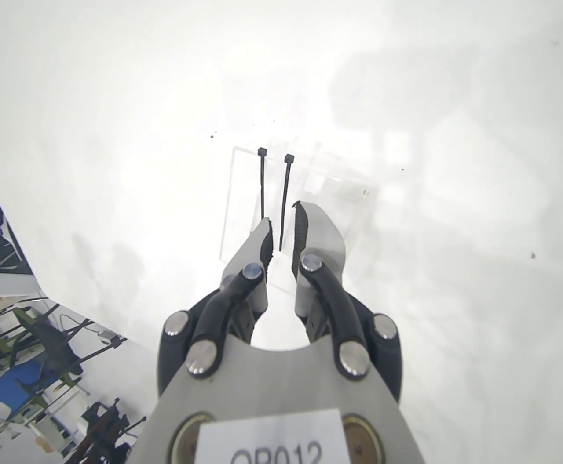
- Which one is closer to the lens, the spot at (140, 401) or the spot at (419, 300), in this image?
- The spot at (419, 300) is the nearer one.
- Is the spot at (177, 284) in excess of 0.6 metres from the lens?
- nope
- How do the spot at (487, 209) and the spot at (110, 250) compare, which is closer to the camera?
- Looks like the spot at (487, 209).
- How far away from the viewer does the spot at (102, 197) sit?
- 0.261 metres, roughly.
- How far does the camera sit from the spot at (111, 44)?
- Maybe 0.177 metres.
